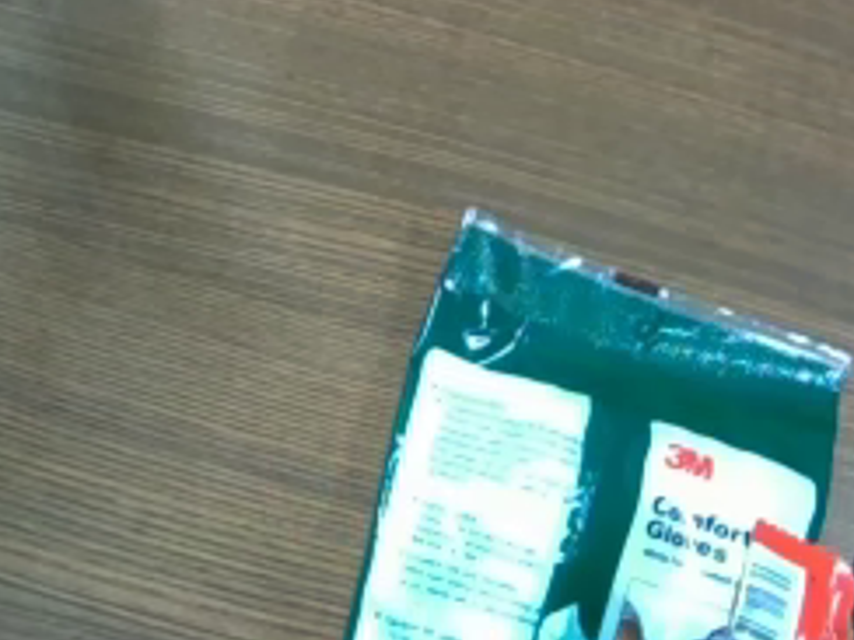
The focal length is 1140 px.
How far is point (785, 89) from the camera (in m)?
0.401
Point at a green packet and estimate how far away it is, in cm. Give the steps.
Pixel: (610, 431)
Opposite edges: (383, 500), (736, 588)
Apparent size = √((736 − 383)² + (588 − 500)²) = 364 px
Real size ≈ 10.8 cm
Distance from the camera = focal length × real size ÷ apparent size = 1140 × 10.8 ÷ 364 = 33.8 cm
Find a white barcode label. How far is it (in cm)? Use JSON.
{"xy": [768, 610], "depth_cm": 33.4}
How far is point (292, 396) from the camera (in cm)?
34.5
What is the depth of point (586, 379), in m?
0.348
